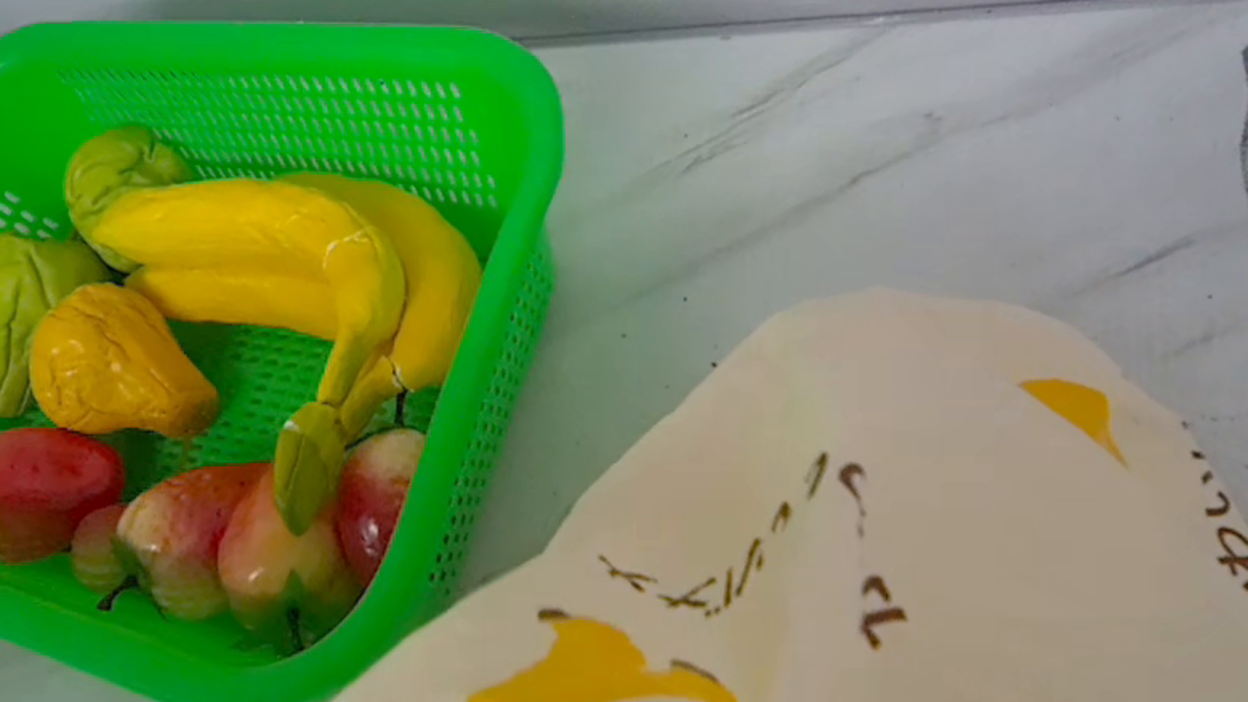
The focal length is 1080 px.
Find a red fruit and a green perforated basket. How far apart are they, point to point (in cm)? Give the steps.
Red fruit: at (45, 475), depth ~ 49.1 cm
Green perforated basket: at (430, 108), depth ~ 46.6 cm
Offset in the image plane ~ 23.3 cm
Depth offset = 49.1 - 46.6 = 2.5 cm
Total distance = sqrt(offset in the image plane**2 + depth offset**2) = sqrt(23.3**2 + 2.5**2) = 23.4 cm
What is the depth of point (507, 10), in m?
0.570
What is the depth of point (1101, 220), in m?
0.419
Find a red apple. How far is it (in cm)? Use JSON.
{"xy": [173, 523], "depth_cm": 43.8}
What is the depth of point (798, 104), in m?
0.488
